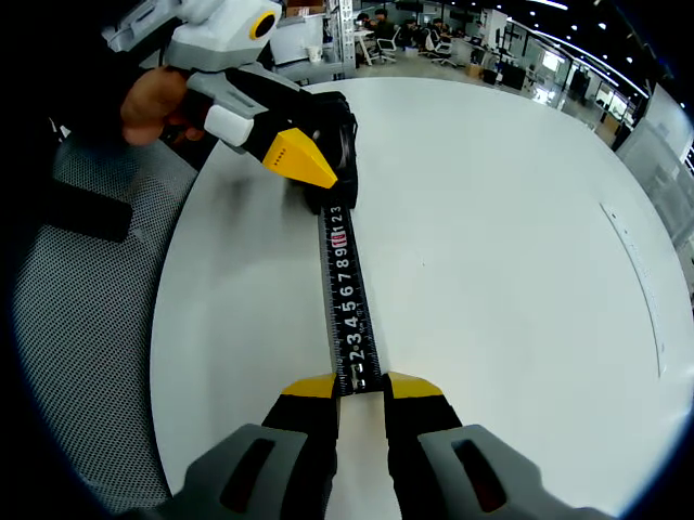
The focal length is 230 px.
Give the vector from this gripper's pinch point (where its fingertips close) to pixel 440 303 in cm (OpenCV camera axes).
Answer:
(5.3, -3.6, 2.1)

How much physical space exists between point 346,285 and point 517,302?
0.129m

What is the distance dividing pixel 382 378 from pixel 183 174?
336 mm

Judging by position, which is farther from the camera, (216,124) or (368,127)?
(368,127)

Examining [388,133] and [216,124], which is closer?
[216,124]

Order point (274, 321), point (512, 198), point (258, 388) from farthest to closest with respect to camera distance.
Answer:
point (512, 198), point (274, 321), point (258, 388)

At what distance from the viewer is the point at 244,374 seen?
0.129 metres

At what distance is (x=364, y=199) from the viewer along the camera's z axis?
0.641 feet

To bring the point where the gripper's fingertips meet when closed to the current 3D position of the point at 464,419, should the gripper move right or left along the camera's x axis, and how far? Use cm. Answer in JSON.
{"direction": "right", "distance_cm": 6.4}

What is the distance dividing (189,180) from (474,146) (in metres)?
0.385

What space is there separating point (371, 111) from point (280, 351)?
1.109 feet

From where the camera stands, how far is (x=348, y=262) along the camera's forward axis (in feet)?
0.503

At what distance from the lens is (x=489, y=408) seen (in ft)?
0.354

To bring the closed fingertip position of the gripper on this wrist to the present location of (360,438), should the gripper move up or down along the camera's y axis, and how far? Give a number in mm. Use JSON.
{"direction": "down", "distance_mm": 40}

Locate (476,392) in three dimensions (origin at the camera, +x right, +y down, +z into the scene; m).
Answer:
(0.077, 0.080, 0.115)

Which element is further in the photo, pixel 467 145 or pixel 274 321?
pixel 467 145

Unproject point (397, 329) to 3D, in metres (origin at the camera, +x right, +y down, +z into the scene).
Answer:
(0.027, 0.041, 0.140)

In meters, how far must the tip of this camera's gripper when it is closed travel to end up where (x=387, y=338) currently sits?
0.026

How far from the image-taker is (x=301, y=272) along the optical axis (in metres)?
0.164

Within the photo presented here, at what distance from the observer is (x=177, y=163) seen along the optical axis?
0.221m

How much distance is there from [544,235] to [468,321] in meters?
0.132

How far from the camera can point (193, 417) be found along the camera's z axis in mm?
110

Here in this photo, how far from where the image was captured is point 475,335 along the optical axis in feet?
0.438

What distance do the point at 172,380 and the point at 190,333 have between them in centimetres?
4.6

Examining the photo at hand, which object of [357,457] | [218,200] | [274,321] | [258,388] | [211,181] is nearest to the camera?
[357,457]

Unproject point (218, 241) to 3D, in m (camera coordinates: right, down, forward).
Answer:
(-0.127, -0.023, 0.186)

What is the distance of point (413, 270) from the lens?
16.0 centimetres
